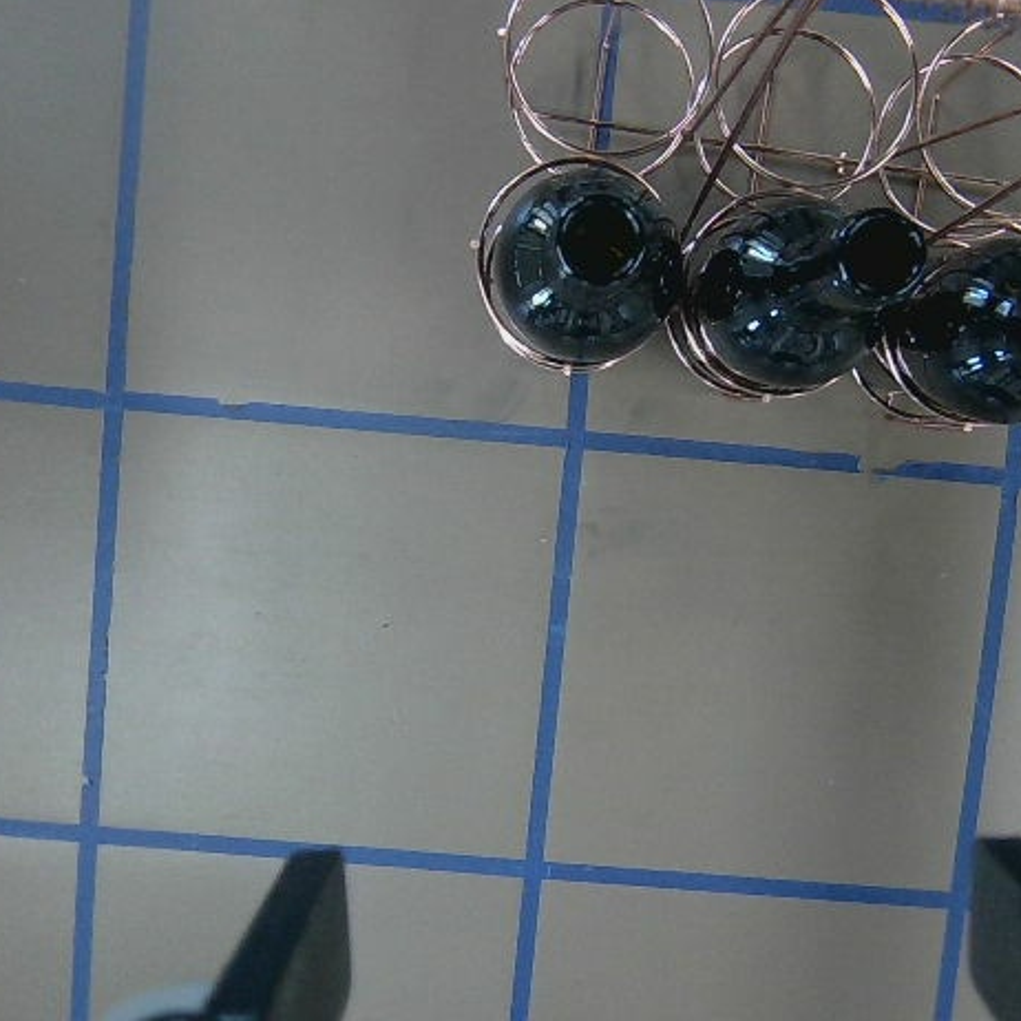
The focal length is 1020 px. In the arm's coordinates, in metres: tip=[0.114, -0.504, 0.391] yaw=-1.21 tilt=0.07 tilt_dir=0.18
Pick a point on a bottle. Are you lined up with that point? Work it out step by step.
Bottle: pixel (1008, 330)
Going straight down, the gripper lands at: (591, 581)
Offset right in the image ≈ 0.147 m
Offset up in the image ≈ 0.110 m
Image right, in the arm's axes = (cos(yaw), sin(yaw)) = (cos(-1.21), sin(-1.21)) = (0.353, -0.936)
Image up, in the arm's axes = (-sin(yaw), cos(yaw)) = (0.936, 0.353)
Move = offset right × image right + offset up × image up = 0.147 × (0.353, -0.936) + 0.110 × (0.936, 0.353) = (0.155, -0.099) m
Goal = tip + move = (0.114, -0.504) + (0.155, -0.099) = (0.269, -0.603) m
Length of the move = √(0.155² + (-0.099)²) = 0.184 m
Lined up (within 0.02 m)? 0.184 ≥ 0.02, so no
